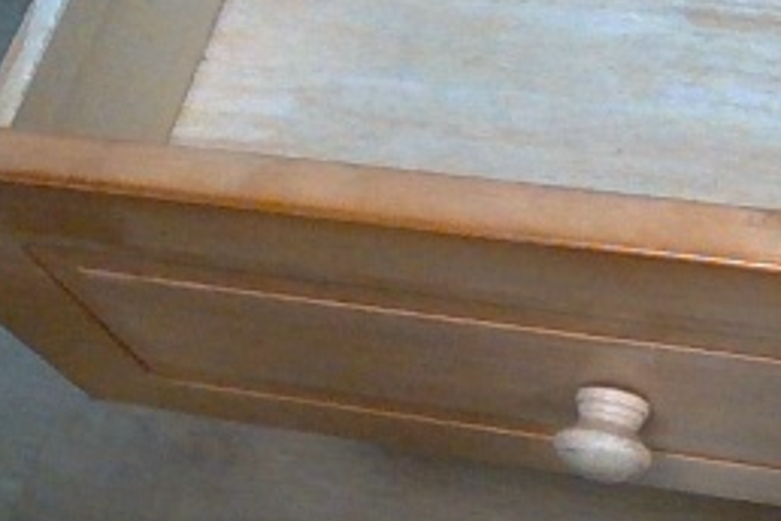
1. Determine the physical width of the round knob.
2.0 cm
2. From the camera's point of view, which is nearer: the round knob or the drawer?
the round knob
